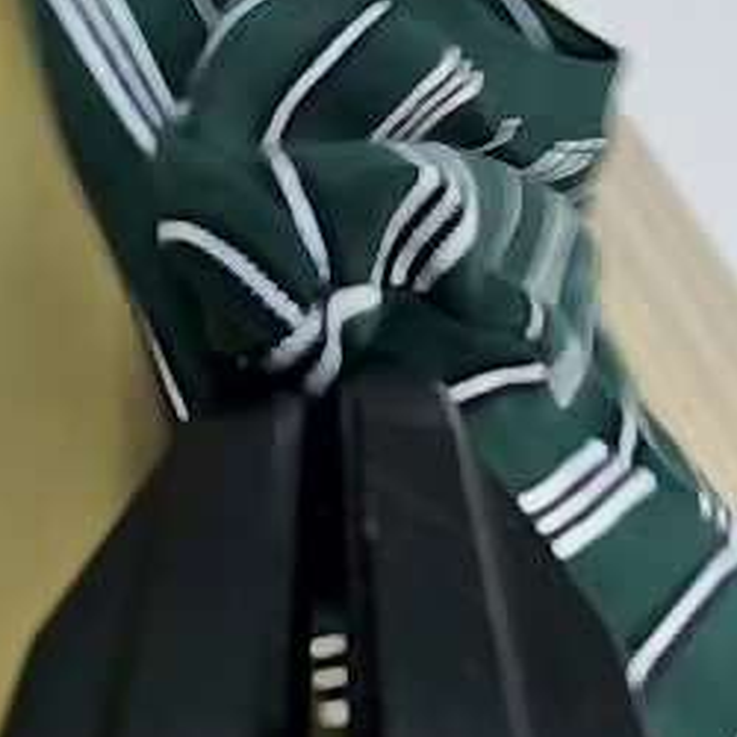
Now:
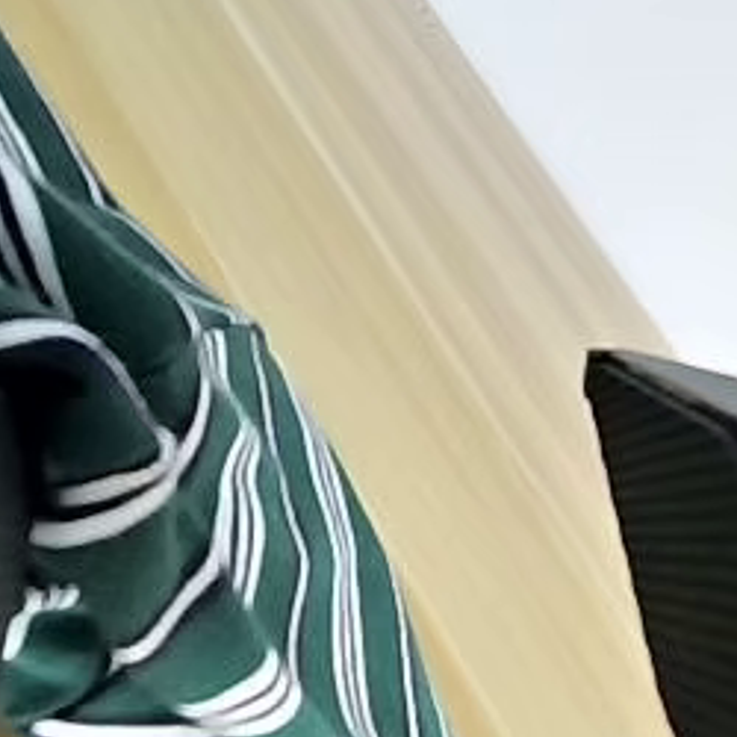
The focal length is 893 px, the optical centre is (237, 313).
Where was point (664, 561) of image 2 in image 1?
on the gripper
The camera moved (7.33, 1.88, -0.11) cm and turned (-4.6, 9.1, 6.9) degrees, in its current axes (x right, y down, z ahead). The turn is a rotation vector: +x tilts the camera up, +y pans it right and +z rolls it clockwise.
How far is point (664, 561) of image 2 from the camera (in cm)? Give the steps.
In image 1: it moves with the camera, so can't triangulate
Estimated depth ≈ 8.1 cm
